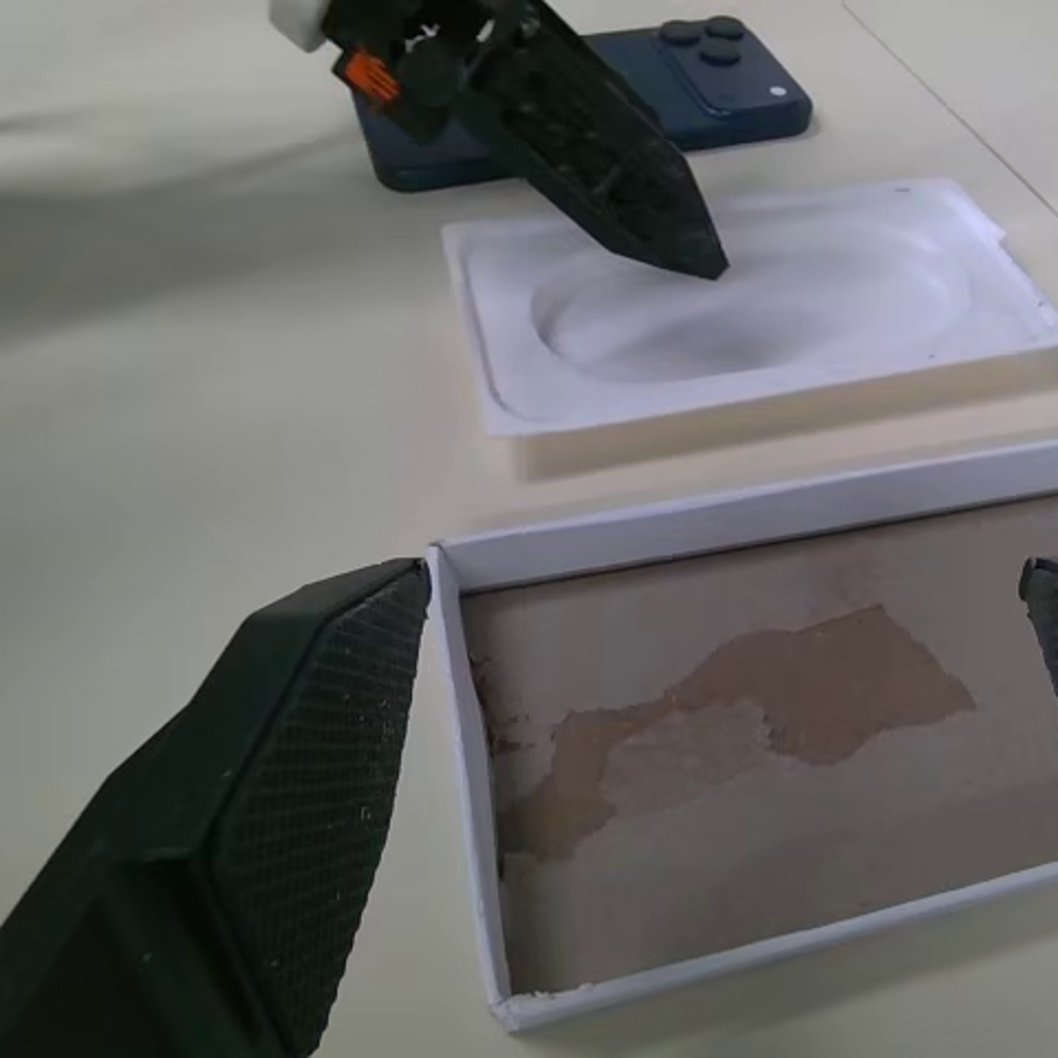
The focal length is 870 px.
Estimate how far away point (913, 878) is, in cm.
16.4
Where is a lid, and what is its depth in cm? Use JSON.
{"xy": [851, 285], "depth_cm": 27.5}
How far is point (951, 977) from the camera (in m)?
0.150
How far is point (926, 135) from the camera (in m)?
0.342
